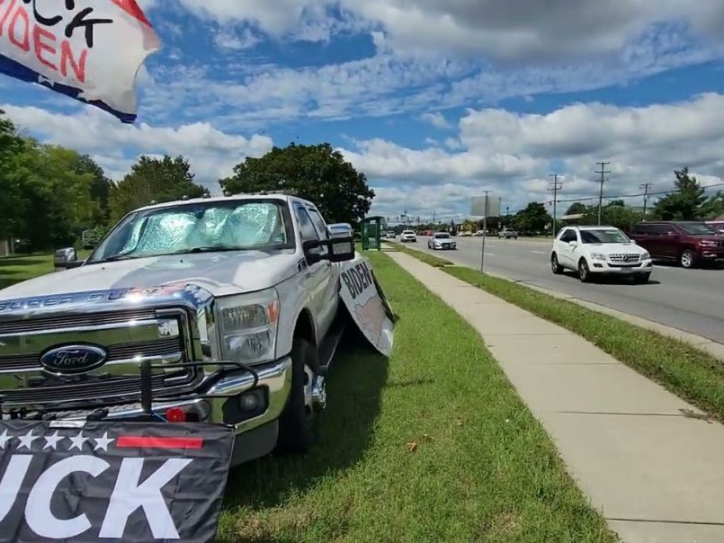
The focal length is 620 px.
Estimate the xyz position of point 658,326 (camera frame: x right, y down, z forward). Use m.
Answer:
(4.79, 0.89, 9.78)

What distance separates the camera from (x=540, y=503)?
3.47m

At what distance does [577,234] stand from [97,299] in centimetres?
1820

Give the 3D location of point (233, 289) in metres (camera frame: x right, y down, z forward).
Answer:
(-0.74, 0.11, 3.59)

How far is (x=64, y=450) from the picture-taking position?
8.65 feet

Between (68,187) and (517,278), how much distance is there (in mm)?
61032

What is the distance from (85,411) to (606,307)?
37.3ft

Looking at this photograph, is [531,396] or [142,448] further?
[531,396]

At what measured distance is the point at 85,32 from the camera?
4218 mm

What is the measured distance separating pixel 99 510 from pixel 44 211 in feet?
209

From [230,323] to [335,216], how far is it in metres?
69.1

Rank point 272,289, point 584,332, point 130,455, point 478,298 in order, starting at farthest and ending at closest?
point 478,298 → point 584,332 → point 272,289 → point 130,455

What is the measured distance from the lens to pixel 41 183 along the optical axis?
184ft

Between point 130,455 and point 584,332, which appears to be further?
point 584,332

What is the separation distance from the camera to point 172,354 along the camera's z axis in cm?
331

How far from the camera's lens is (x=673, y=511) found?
3.41 metres

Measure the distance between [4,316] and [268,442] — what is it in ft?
5.18

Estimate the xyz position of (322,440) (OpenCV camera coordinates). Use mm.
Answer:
(-289, 1246, 4586)

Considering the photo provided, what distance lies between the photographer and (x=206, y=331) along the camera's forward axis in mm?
3366

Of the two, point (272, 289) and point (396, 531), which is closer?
point (396, 531)

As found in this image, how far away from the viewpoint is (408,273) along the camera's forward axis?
20.5m

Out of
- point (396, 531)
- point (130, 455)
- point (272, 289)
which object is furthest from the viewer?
point (272, 289)

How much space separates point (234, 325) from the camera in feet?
11.7
